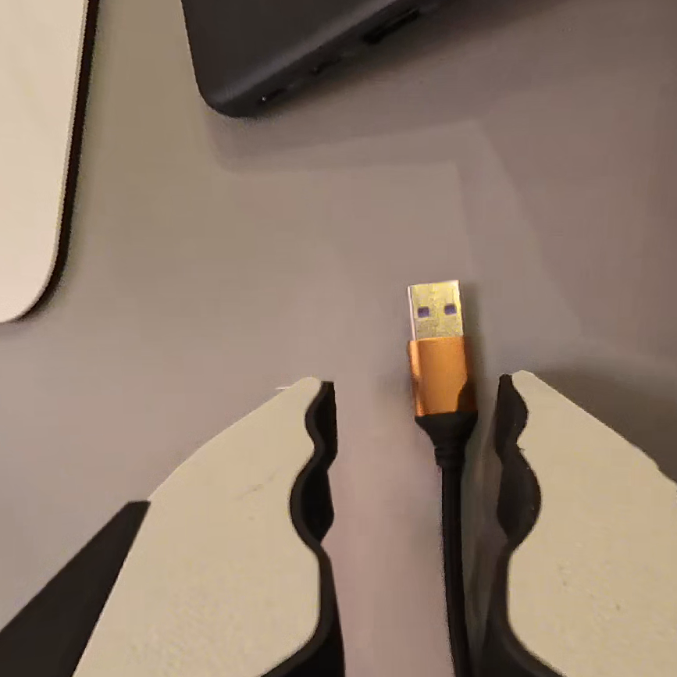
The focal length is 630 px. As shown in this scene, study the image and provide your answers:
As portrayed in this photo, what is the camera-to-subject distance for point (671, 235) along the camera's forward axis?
0.126 meters

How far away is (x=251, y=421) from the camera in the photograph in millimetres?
112

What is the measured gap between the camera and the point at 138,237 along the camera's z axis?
0.193 m

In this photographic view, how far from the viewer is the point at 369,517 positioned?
0.157 m

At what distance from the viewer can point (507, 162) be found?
0.470 feet

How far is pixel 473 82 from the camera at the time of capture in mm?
148

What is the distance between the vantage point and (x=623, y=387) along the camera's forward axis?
129mm

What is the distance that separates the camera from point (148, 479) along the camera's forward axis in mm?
191
